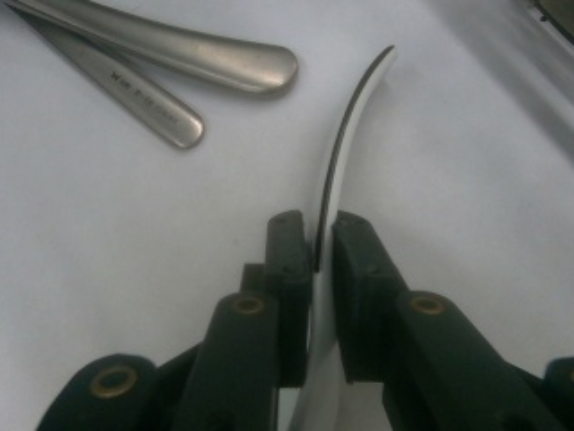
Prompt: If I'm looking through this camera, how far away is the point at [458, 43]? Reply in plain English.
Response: Measured from the camera, the point at [458, 43] is 4.8 in away.

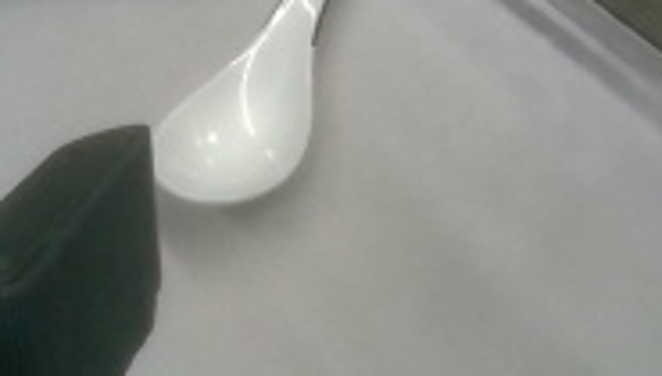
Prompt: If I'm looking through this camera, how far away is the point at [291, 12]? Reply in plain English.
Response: Measured from the camera, the point at [291, 12] is 9.7 in away.

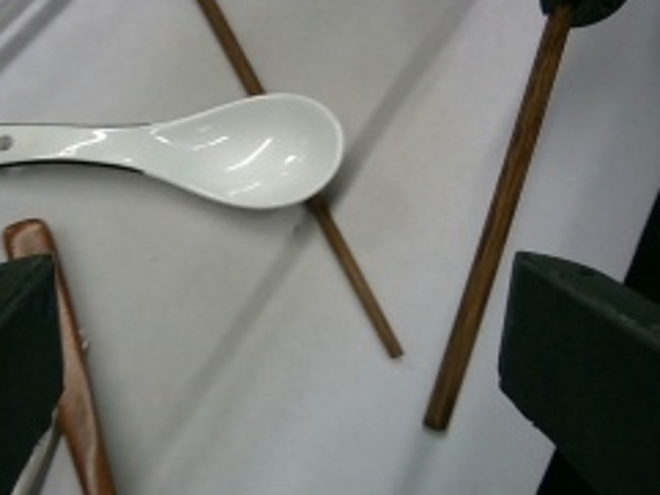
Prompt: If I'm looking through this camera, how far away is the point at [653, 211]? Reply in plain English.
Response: Measured from the camera, the point at [653, 211] is 12.1 in away.

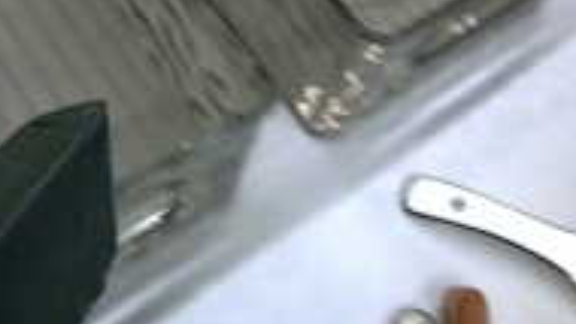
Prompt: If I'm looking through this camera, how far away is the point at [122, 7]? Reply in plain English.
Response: Measured from the camera, the point at [122, 7] is 10.1 in away.

